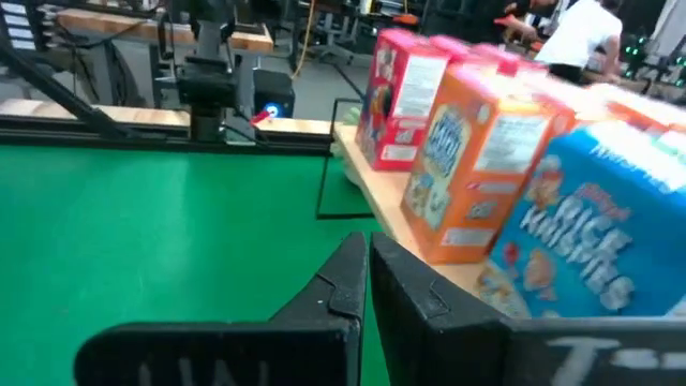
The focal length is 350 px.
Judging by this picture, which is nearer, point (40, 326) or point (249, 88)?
point (40, 326)

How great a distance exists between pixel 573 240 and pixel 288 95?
201.6 centimetres

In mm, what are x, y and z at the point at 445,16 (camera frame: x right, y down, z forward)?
(1371, -2297, 4543)

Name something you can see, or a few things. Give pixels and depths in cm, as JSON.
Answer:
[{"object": "blue box", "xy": [580, 247], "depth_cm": 14.3}]

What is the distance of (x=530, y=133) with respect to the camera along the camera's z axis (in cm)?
19.0

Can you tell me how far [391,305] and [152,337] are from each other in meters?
0.057

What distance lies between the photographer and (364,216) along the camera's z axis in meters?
0.535

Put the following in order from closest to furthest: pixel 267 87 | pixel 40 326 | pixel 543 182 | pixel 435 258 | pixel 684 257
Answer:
1. pixel 684 257
2. pixel 543 182
3. pixel 435 258
4. pixel 40 326
5. pixel 267 87

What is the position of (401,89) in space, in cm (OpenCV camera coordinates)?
(5.3, -9.0, 30.6)

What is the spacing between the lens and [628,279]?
126 millimetres

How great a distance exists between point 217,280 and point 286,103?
70.09 inches

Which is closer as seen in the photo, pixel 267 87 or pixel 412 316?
pixel 412 316

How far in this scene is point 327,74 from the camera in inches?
167.67

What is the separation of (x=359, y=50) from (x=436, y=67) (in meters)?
4.713

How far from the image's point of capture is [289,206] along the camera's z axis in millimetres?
524

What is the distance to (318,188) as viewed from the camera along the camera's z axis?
58.0cm

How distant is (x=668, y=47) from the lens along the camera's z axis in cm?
290.3

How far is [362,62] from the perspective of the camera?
15.783 ft
